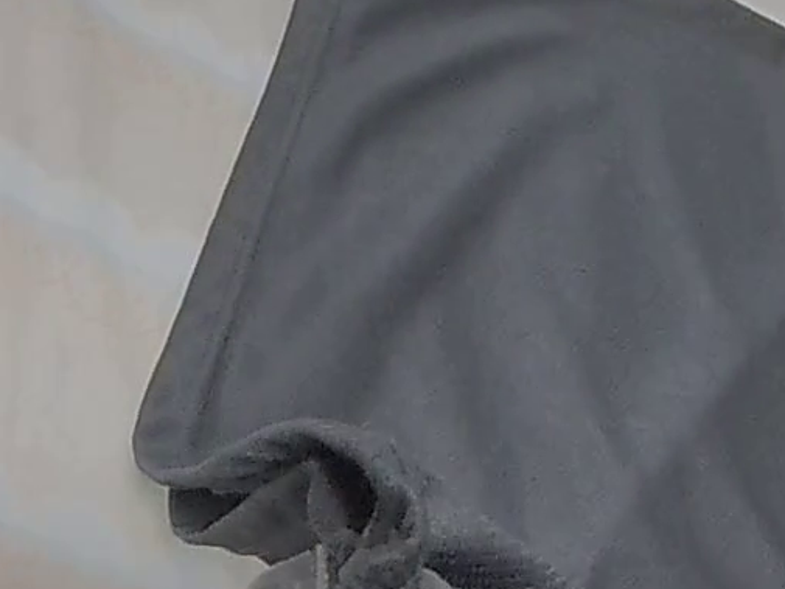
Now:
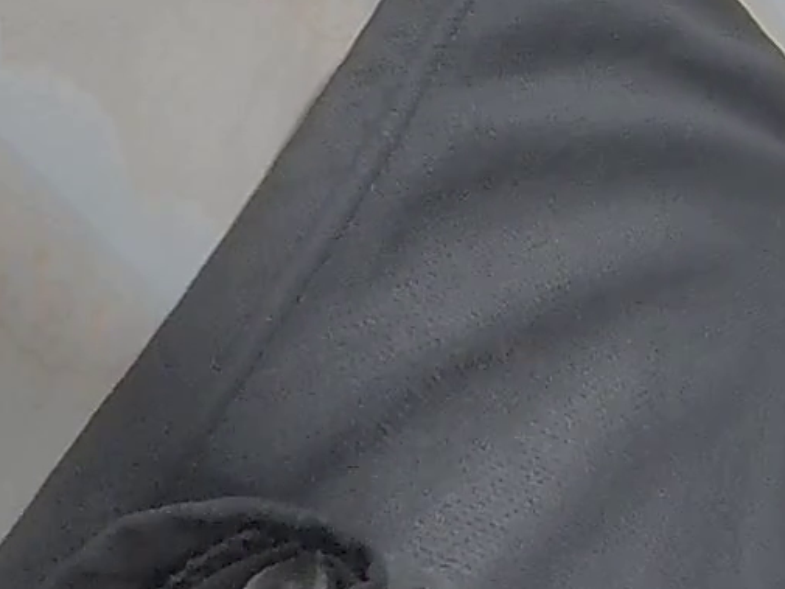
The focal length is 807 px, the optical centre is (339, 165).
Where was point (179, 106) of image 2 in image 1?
[235, 14]
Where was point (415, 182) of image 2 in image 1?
[359, 22]
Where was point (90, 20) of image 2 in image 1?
out of view
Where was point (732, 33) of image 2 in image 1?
out of view
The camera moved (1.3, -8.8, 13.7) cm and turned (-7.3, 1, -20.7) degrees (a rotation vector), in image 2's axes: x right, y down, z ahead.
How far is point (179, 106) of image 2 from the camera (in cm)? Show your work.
Same point in image 1: (235, 14)
Lens distortion: small
Without the rotation = (235, 14) rotated by (7.3, -1, 20.7) degrees = (298, -125)
Shift in y = -125 - 106 = -231 px
Pixels from centre = -125 - 165 = -290 px
Depth = (focal length × move down - pixels from centre × move ahead) / shift = (807 × (-8.8) - (-290) × 13.7) / (-231) = (-7101.6 - (-3973)) / (-231) = -3128.6 / (-231) = 13.5 cm
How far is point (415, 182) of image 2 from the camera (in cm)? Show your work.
Same point in image 1: (359, 22)
Lens distortion: small
Without the rotation = (359, 22) rotated by (7.3, -1, 20.7) degrees = (415, -70)
Shift in y = -70 - 182 = -252 px
Pixels from centre = -70 - 165 = -235 px
Depth = (focal length × move down - pixels from centre × move ahead) / shift = (807 × (-8.8) - (-235) × 13.7) / (-252) = (-7101.6 - (-3219.5)) / (-252) = -3882.1 / (-252) = 15.4 cm
